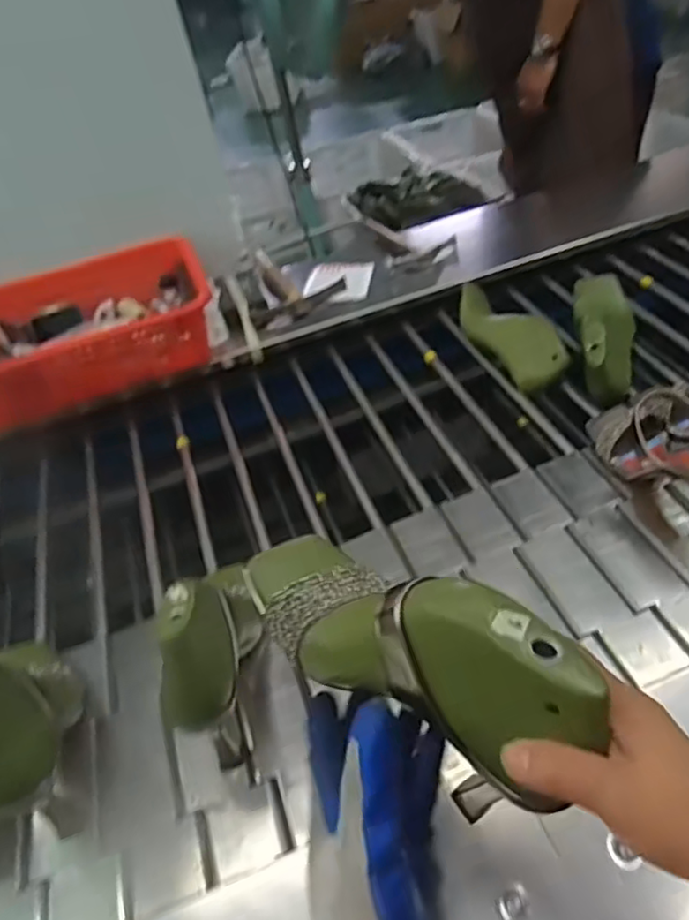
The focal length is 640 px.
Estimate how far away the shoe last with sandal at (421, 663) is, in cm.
34.7
